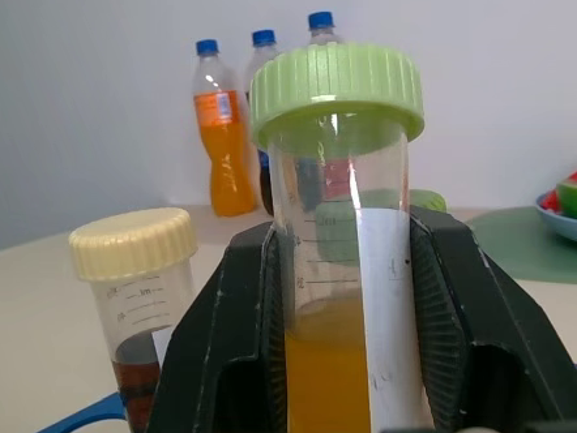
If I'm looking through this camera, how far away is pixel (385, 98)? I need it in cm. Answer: 8.1 cm
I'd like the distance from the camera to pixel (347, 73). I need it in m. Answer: 0.080 m
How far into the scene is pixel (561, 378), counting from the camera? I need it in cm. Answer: 6.1 cm
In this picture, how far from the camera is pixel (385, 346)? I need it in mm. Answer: 82 mm
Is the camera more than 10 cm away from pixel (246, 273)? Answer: no
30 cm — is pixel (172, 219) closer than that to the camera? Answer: yes
